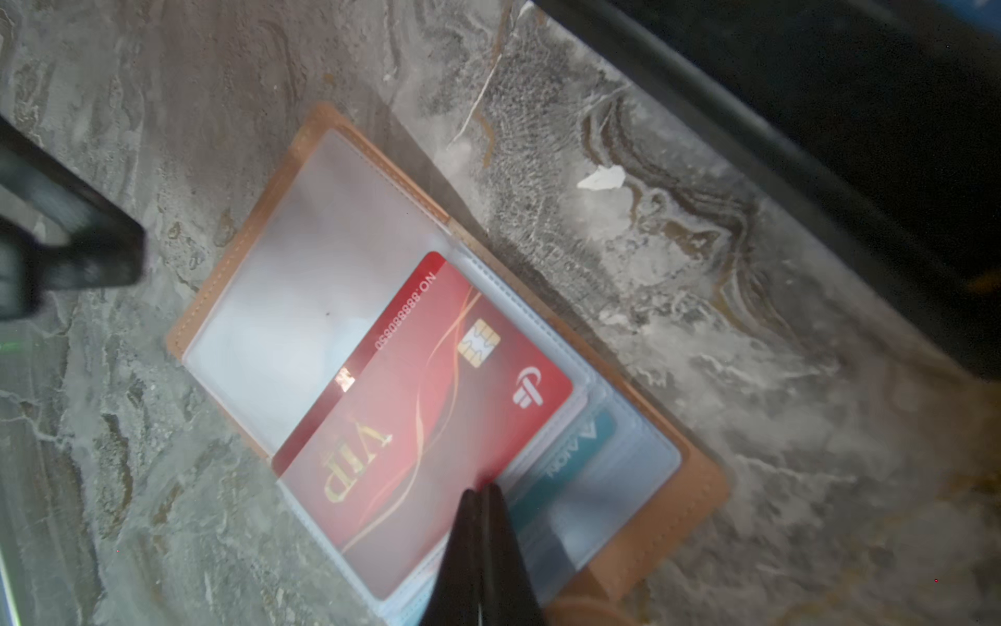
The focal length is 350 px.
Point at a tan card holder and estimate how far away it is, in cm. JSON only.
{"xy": [214, 337], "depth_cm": 12.2}
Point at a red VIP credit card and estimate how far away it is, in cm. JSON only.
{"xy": [453, 389], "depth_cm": 9.9}
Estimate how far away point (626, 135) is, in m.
0.10
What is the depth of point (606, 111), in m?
0.10
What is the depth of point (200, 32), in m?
0.17
